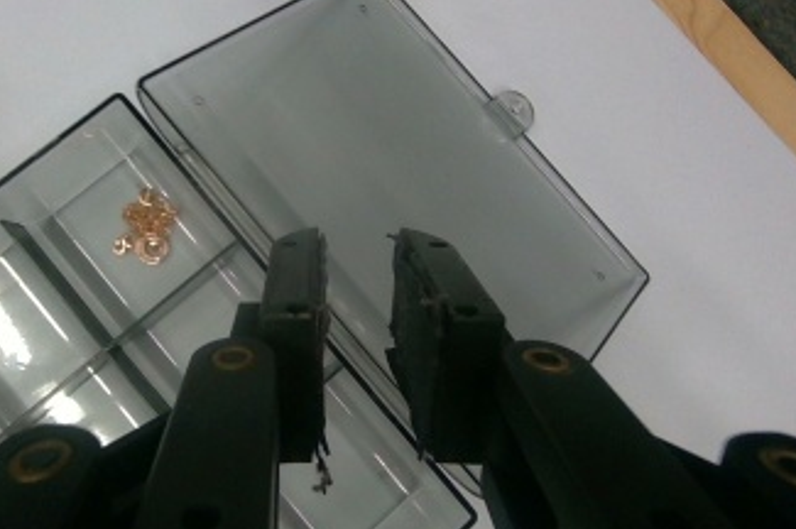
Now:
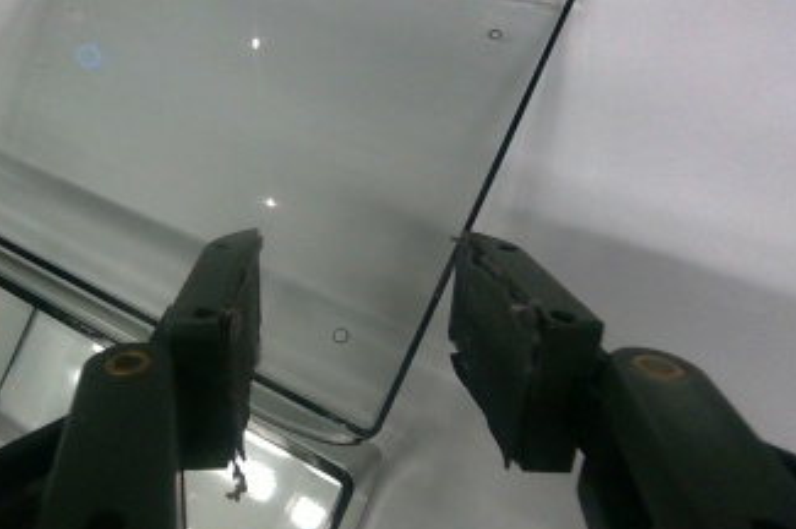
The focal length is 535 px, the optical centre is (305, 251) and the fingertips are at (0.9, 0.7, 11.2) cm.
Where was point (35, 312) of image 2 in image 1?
[206, 267]
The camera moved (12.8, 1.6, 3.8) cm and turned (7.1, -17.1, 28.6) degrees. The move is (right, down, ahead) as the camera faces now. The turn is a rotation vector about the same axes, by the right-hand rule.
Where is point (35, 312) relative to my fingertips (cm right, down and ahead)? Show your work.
Same point in image 1: (206, 267)
Lens distortion: small
Without the rotation = (206, 267) rotated by (-7.1, 17.1, -28.6) degrees = (397, 338)
Shift in x = 397 - 35 = 362 px
Pixels from centre = 397 - 305 = 92 px
Depth = (focal length * move right - pixels from centre * move ahead) / shift = (535 * 12.8 - 92 * 3.8) / 362 = (6848 - 349.6) / 362 = 6498.4 / 362 = 18.0 cm
Right of the camera = (x - centre x) * depth / focal length = (35 - 305) * 18.0 / 535 = -9.1 cm
Down from the camera = (y - centre y) * depth / focal length = (312 - 251) * 18.0 / 535 = 2.1 cm
From the fingertips = (right, down, depth) - fingertips = (-9.1, 2.1, 18.0) - (0.9, 0.7, 11.2) = (-10.0, 1.4, 6.8) cm
Between the fingers? no
